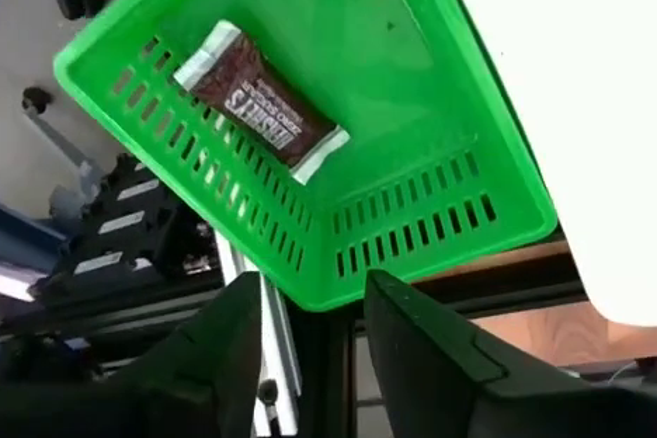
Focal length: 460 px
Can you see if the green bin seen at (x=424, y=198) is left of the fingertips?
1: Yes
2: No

2: No

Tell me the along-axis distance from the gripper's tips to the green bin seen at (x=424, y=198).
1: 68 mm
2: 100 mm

2: 100 mm

